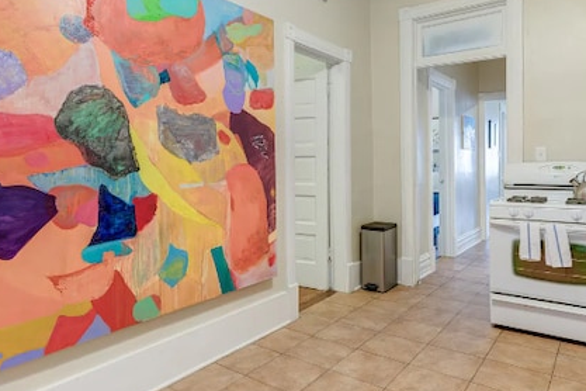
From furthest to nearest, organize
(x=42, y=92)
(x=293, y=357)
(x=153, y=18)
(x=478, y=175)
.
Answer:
(x=478, y=175) > (x=293, y=357) > (x=153, y=18) > (x=42, y=92)

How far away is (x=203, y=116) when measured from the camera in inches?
97.2

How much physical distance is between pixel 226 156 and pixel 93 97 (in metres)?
0.92

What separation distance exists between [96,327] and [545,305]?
2.85m

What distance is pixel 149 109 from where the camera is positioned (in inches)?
85.1

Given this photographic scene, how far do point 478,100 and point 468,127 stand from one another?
0.51 metres

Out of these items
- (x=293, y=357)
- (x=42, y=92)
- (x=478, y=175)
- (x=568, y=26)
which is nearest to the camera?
(x=42, y=92)

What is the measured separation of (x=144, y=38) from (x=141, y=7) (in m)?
0.16

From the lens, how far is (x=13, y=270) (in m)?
1.69

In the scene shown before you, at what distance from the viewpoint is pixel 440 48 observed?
4.09 metres

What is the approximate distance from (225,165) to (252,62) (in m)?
0.73

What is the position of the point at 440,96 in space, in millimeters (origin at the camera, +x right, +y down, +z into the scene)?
(1794, -1221, 5265)

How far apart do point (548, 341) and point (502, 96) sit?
407 centimetres

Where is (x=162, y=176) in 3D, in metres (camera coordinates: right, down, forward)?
(-0.70, -0.10, 2.26)

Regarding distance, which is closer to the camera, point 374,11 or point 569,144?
point 569,144

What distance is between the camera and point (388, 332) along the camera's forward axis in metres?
3.16

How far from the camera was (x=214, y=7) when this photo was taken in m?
2.50

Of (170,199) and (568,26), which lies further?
(568,26)

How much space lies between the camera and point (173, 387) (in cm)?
236

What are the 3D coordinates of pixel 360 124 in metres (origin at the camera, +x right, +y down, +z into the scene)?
(0.65, -0.70, 4.19)

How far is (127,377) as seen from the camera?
217 centimetres

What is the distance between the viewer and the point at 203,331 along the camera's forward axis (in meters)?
2.58

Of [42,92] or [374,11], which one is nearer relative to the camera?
[42,92]
